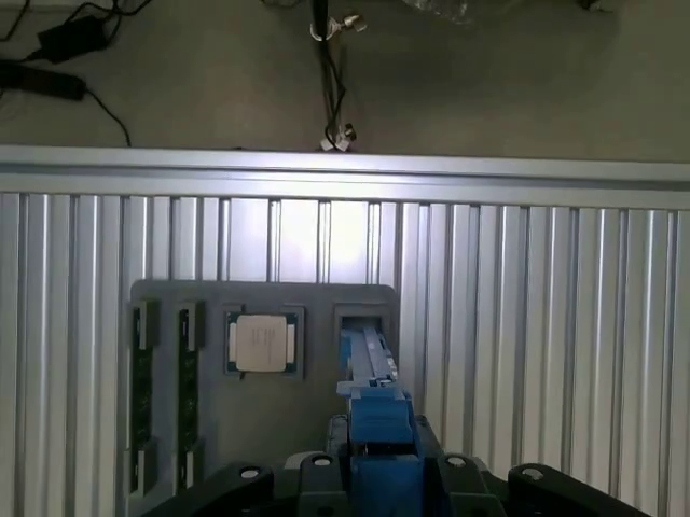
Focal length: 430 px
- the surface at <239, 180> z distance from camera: 334 millimetres
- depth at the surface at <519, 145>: 1180 millimetres
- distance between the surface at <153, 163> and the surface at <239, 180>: 69 millimetres
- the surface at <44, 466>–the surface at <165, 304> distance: 167 millimetres
